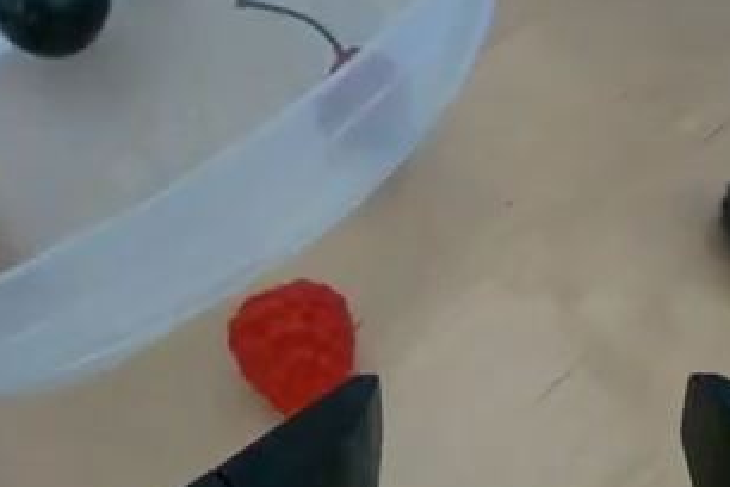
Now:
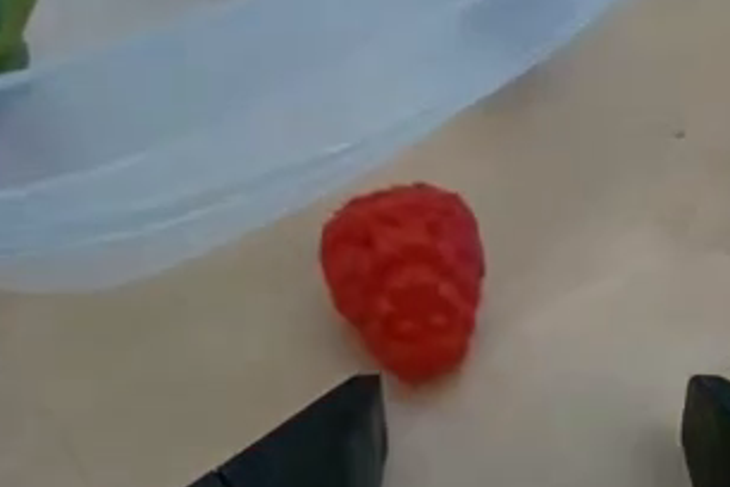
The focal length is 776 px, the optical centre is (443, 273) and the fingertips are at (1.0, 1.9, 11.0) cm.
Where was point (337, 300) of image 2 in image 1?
[245, 375]
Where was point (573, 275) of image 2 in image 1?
[430, 330]
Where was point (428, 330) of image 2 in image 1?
[315, 391]
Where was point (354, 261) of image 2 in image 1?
[254, 346]
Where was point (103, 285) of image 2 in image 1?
[58, 383]
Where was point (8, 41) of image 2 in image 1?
out of view
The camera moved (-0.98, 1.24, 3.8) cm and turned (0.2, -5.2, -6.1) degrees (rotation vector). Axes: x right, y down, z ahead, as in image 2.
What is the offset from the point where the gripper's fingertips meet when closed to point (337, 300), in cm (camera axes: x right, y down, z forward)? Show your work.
Match in image 1: (245, 375)
Lens distortion: small
Without the rotation = (245, 375) rotated by (-0.2, 5.2, 6.1) degrees = (309, 358)
Shift in y = 358 - 300 = 58 px
Pixels from centre = 358 - 273 = 85 px
Depth = (focal length · move down - pixels from centre · move ahead) / shift = (776 · 1.24 - 85 · 3.8) / 58 = (962.24 - 323) / 58 = 639.24 / 58 = 11.0 cm
Right of the camera = (x - centre x) · depth / focal length = (337 - 443) · 11.0 / 776 = -1.5 cm
Down from the camera = (y - centre y) · depth / focal length = (300 - 273) · 11.0 / 776 = 0.4 cm
From the fingertips = (right, down, depth) - fingertips = (-1.5, 0.4, 11.0) - (1.0, 1.9, 11.0) = (-2.5, -1.5, 0.0) cm
Would the fingertips close on that exact spot? maybe
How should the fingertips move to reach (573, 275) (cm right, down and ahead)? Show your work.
Match in image 1: (430, 330)
Lens distortion: small
Without the rotation = (430, 330) rotated by (-0.2, 5.2, 6.1) degrees = (494, 335)
Shift in x = 494 - 573 = -79 px
Pixels from centre = 494 - 443 = 51 px
Depth = (focal length · move right - pixels from centre · move ahead) / shift = (776 · (-0.98) - 51 · 3.8) / (-79) = (-760.48 - 193.8) / (-79) = -954.28 / (-79) = 12.1 cm
Right of the camera = (x - centre x) · depth / focal length = (573 - 443) · 12.1 / 776 = 2.0 cm
Down from the camera = (y - centre y) · depth / focal length = (275 - 273) · 12.1 / 776 = 0.0 cm
From the fingertips = (right, down, depth) - fingertips = (2.0, 0.0, 12.1) - (1.0, 1.9, 11.0) = (1.0, -1.9, 1.1) cm
Would the fingertips close on that exact spot? no
